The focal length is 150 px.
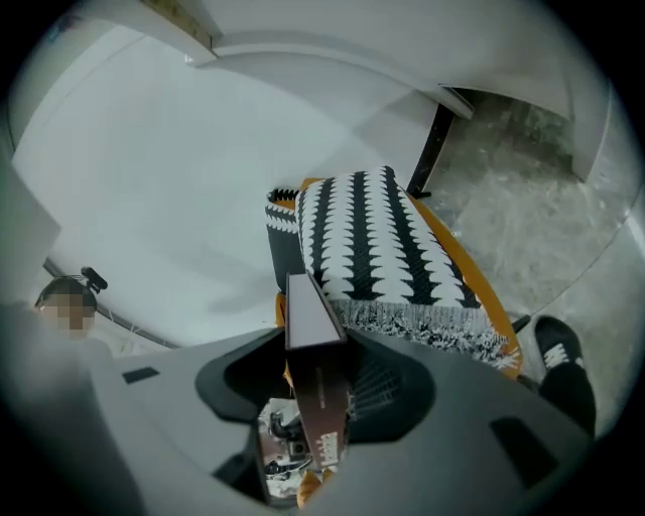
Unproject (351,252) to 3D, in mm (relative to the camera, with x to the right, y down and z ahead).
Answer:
(48, -9, 201)

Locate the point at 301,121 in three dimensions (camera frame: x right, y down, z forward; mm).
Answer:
(-36, -367, 322)

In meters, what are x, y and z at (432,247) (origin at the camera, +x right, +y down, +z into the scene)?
(0.164, -0.016, 0.180)

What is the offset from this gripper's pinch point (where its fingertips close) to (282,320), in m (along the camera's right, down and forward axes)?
(-0.158, 0.261, 0.623)

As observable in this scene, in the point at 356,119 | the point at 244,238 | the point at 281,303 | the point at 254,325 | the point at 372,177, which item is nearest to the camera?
the point at 372,177

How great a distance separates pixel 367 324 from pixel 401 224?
16.1 centimetres

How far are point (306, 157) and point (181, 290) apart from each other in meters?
1.03

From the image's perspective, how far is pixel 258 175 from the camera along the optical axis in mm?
414

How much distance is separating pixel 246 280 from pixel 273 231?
0.44 meters

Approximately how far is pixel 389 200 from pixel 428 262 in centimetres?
13.9

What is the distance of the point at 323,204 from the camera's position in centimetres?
28.0

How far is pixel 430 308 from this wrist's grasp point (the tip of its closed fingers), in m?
0.14

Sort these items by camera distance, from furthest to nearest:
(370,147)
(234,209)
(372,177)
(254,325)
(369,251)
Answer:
(254,325) → (234,209) → (370,147) → (372,177) → (369,251)

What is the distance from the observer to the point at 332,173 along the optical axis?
0.46m

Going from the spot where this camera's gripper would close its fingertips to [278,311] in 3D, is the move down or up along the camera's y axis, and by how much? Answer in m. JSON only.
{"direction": "down", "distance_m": 0.240}

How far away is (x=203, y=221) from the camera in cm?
48.0

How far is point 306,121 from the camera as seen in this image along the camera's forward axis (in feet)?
1.06

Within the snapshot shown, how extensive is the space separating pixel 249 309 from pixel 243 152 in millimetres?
1075

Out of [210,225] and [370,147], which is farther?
[210,225]

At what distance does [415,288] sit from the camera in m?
0.15

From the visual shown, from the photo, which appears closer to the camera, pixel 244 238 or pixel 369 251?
pixel 369 251

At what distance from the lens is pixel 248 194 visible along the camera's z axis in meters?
0.45

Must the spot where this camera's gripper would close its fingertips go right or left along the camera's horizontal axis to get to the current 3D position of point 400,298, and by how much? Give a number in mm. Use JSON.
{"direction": "right", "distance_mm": 101}

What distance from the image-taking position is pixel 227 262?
66.7 cm

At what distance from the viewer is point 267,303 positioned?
1075 mm

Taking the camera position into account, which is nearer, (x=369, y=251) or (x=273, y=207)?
(x=369, y=251)

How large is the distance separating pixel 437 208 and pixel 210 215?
90.7 cm
